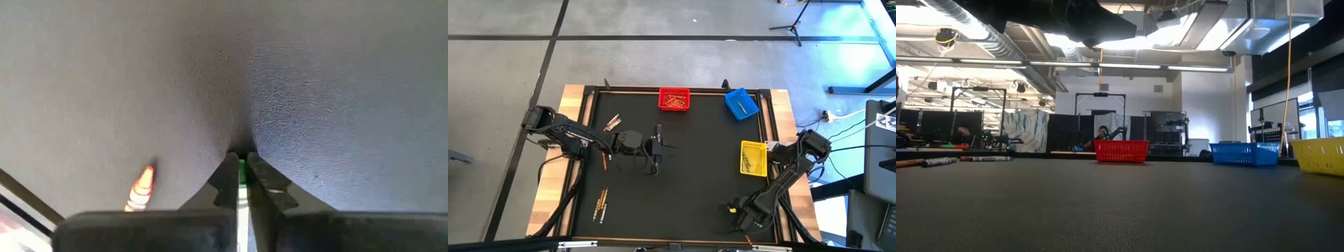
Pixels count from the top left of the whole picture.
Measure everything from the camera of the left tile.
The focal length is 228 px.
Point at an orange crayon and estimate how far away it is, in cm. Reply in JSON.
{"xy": [141, 185], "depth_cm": 11.4}
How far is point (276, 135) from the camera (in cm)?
9.9
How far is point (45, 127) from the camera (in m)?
0.10
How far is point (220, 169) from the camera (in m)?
0.09
